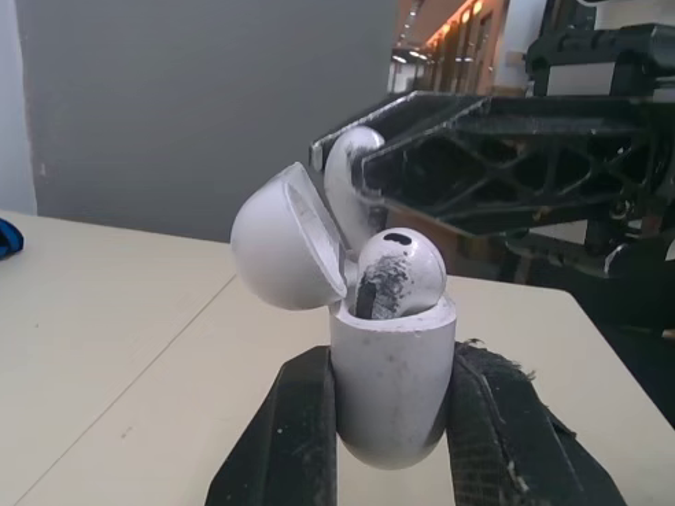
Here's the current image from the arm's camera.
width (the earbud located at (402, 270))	13 mm
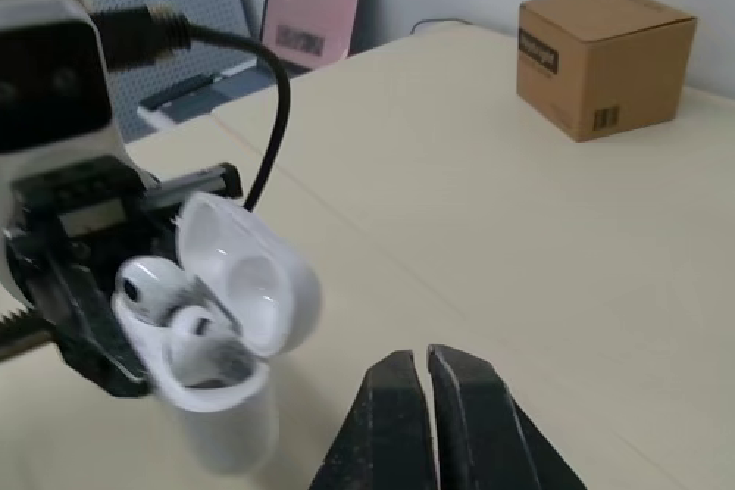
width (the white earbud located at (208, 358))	15 mm
